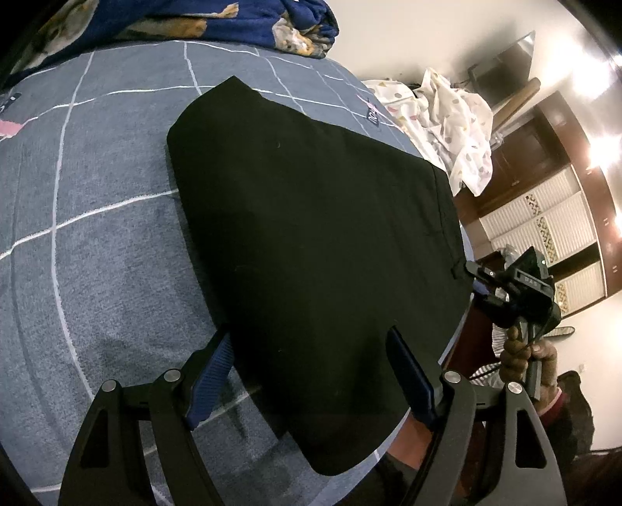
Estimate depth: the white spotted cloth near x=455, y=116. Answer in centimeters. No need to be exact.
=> I'd say 70 cm.
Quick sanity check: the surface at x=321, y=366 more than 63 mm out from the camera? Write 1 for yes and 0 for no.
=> 1
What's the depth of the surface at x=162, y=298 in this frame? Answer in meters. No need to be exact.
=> Estimated at 0.10 m.
